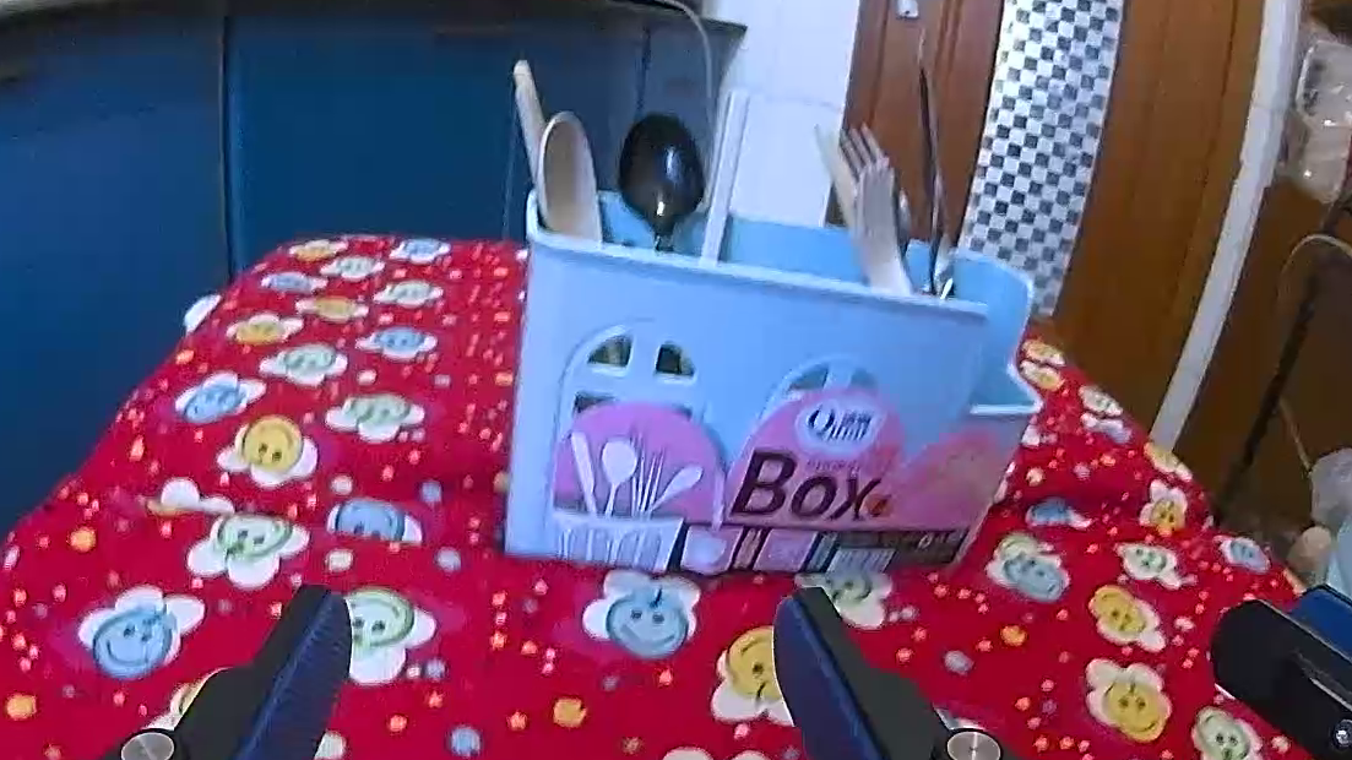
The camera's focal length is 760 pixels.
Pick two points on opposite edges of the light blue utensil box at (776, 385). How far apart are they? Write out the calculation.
True span ≈ 12.2 cm
Opposite edges: (764, 570), (788, 225)
Apparent span = sqrt((788 - 764)^2 + (570 - 225)^2) = 346 px
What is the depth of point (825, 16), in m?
1.399
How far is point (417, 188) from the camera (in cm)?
91.1
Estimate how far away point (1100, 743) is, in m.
0.180
